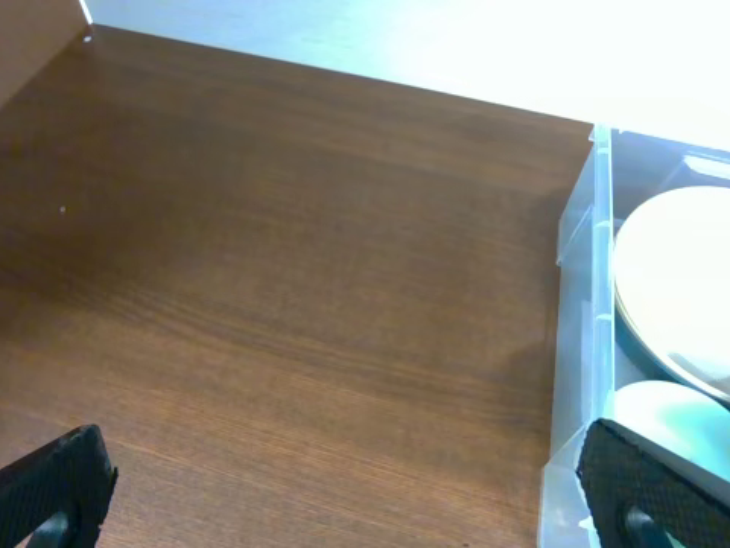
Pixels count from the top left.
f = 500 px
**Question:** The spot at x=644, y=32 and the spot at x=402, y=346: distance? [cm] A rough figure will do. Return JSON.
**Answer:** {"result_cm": 43}

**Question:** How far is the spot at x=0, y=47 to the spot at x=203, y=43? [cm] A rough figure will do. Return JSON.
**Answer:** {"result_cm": 24}

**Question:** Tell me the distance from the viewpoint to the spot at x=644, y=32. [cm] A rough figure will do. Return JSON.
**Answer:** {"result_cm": 54}

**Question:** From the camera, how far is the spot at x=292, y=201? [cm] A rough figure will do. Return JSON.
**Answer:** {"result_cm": 54}

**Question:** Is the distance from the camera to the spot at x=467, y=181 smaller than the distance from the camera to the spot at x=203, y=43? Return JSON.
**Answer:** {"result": true}

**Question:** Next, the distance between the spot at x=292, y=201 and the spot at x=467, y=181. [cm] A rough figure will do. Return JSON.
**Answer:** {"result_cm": 20}

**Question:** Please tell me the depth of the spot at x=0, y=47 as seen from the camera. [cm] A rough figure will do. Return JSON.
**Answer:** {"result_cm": 57}

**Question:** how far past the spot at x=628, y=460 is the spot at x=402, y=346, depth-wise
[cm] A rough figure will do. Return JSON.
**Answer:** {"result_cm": 37}

